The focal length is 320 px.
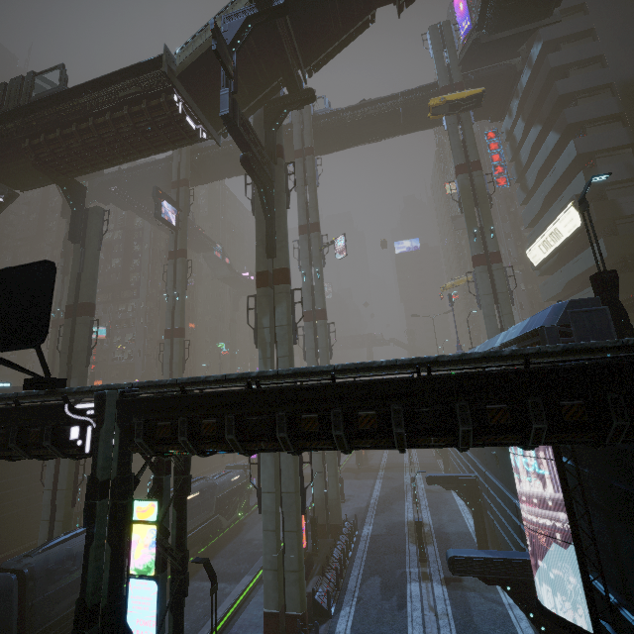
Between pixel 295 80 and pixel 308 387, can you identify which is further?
pixel 295 80

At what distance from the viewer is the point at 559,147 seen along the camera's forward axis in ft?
96.3

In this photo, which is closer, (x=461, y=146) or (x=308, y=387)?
(x=308, y=387)

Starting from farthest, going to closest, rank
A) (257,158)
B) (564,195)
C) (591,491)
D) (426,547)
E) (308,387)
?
(564,195)
(426,547)
(257,158)
(591,491)
(308,387)

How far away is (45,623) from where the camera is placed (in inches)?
589

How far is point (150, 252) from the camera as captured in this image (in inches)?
2451

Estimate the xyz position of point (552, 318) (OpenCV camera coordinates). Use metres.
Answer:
(8.25, 0.05, 11.12)

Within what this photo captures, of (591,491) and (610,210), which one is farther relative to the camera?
(610,210)

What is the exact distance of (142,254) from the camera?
204 ft

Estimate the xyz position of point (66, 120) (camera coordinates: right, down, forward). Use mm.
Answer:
(-15683, -12329, 19875)

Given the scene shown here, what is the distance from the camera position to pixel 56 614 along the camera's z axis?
16.4 meters

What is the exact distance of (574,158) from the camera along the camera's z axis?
2647 cm

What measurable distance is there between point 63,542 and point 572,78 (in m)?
49.1

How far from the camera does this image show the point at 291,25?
18422mm

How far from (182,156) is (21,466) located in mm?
36270

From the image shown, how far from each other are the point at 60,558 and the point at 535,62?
5309cm

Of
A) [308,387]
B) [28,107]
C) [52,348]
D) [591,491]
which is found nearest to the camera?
[308,387]

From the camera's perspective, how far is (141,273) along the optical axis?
61.2m

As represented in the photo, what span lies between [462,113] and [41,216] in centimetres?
8558

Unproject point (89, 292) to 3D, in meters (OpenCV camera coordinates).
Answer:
(-16.97, -1.81, 23.66)

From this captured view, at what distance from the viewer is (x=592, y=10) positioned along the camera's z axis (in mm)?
28219

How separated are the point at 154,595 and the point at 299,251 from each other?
27721 millimetres

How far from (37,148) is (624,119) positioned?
44.1 metres
